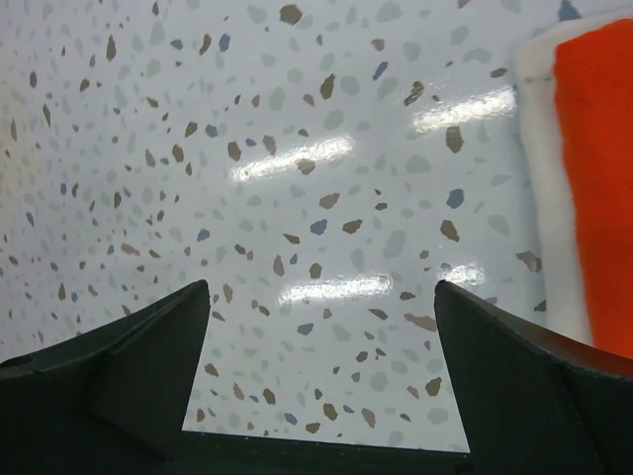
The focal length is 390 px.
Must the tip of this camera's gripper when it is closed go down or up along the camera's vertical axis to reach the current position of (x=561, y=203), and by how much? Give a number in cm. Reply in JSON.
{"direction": "up", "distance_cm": 4.2}

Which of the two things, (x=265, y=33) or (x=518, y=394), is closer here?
(x=518, y=394)

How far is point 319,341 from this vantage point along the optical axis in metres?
0.379

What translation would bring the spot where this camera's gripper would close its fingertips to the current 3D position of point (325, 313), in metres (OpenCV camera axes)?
(0.003, 0.048, 0.221)

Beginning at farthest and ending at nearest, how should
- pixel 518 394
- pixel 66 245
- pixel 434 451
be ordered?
pixel 66 245
pixel 434 451
pixel 518 394

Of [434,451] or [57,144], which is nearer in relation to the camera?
[434,451]

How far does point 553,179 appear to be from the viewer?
0.231 m

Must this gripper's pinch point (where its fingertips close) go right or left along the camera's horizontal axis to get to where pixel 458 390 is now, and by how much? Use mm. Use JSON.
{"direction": "right", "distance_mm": 45}

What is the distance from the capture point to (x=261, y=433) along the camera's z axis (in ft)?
1.417

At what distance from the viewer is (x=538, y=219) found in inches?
9.77

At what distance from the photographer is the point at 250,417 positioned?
0.434 meters

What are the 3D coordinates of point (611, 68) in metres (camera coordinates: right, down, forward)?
(0.137, -0.083, 0.183)

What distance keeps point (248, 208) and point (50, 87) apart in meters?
0.307

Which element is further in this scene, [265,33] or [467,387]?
[265,33]

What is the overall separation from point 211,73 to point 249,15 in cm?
6.4

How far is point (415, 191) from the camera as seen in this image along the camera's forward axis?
31.6 centimetres

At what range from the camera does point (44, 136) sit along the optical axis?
48.3 cm

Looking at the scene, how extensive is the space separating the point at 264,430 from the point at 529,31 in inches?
17.42

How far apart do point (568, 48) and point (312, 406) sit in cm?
36.1

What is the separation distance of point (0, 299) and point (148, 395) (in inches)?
26.63

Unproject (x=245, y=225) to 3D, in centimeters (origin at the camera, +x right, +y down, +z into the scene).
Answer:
(-7.8, -1.8, 38.8)

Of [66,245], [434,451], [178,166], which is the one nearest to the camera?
[434,451]

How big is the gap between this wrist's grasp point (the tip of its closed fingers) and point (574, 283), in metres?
0.175

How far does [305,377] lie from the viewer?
39.4 cm

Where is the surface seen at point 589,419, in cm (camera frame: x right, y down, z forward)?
(4.3, 2.9, 6.3)

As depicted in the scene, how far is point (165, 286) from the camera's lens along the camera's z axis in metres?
0.448

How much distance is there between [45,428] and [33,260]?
0.603m
